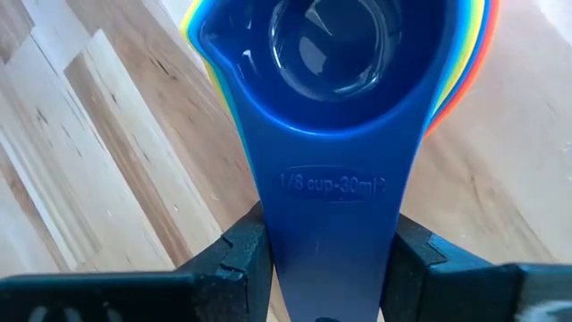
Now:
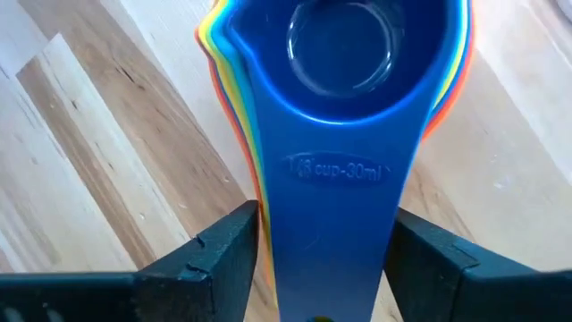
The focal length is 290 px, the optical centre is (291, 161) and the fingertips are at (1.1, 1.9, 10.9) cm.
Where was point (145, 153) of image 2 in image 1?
[178, 143]
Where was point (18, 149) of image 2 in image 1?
[65, 142]
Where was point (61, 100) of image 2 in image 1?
[102, 94]
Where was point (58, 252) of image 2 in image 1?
[100, 241]
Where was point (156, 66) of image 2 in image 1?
[188, 55]
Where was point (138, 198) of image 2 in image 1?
[172, 189]
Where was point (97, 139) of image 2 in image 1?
[134, 130]
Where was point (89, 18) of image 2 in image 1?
[127, 12]
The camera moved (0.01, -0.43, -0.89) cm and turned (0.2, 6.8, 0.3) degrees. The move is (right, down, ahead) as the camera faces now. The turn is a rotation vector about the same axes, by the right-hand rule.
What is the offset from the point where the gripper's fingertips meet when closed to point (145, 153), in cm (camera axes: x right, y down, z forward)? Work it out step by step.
In image 1: (178, 143)
Lens distortion: small
With the camera's turn undone = (178, 143) rotated by (-0.2, -6.8, -0.3) degrees = (136, 144)
Shift in x = 136 - 145 = -9 px, too small to triangulate
Depth by eye ≈ 17.1 cm
Right of the camera = (x - centre x) * depth / focal length = (145 - 291) * 17.1 / 290 = -8.6 cm
Down from the camera = (y - centre y) * depth / focal length = (153 - 161) * 17.1 / 290 = -0.5 cm
From the fingertips = (right, down, depth) - fingertips = (-8.6, -0.5, 17.1) - (1.1, 1.9, 10.9) = (-9.7, -2.4, 6.2) cm
Is that point where the fingertips would close? no
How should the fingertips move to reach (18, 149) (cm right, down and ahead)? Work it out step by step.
In image 1: (65, 142)
Lens distortion: small
With the camera's turn undone = (65, 142) rotated by (-0.2, -6.8, -0.3) degrees = (4, 142)
Shift in x = 4 - 18 = -14 px
Pixels from centre = 4 - 291 = -287 px
Depth = (focal length * move right - pixels from centre * move ahead) / shift = (290 * 0.01 - (-287) * (-0.89)) / (-14) = (2.9 - 255.43) / (-14) = -252.53 / (-14) = 18.0 cm
Right of the camera ≈ -17.2 cm
Down from the camera ≈ -0.8 cm
From the fingertips = (right, down, depth) - fingertips = (-17.2, -0.8, 18.0) - (1.1, 1.9, 10.9) = (-18.3, -2.7, 7.1) cm
Is that point where the fingertips would close? no
